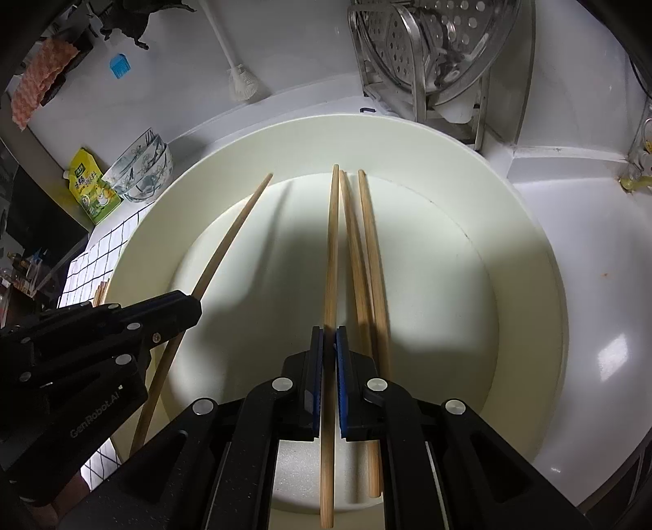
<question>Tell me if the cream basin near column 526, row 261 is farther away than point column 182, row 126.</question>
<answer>No</answer>
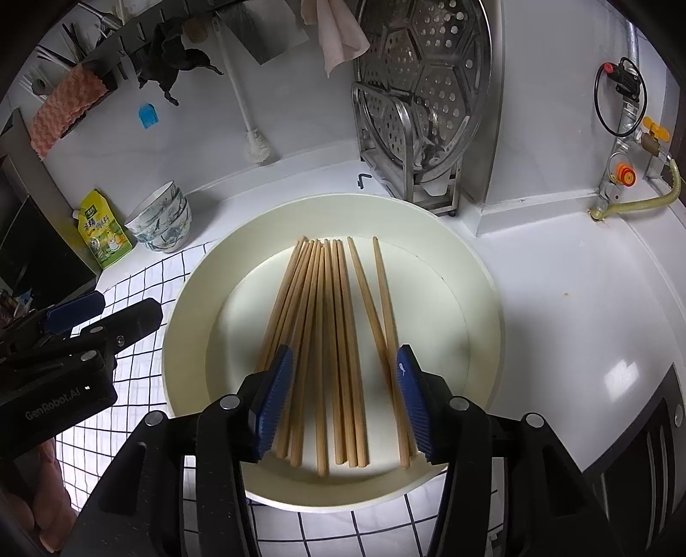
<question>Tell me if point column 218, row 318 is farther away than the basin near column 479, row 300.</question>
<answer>Yes</answer>
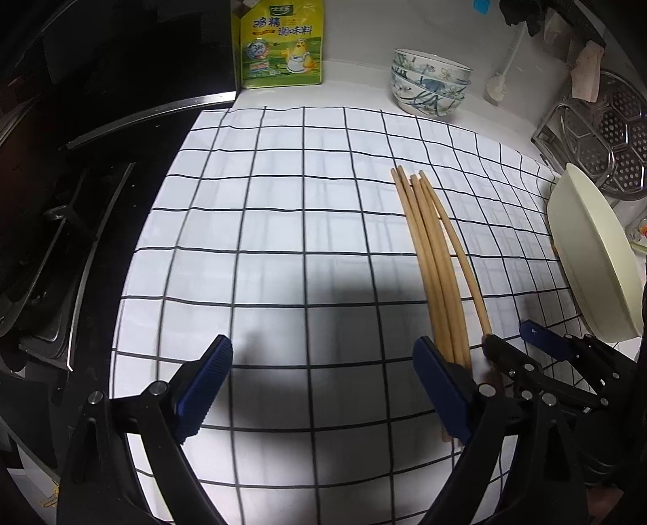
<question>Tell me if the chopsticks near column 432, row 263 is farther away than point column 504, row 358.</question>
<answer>Yes</answer>
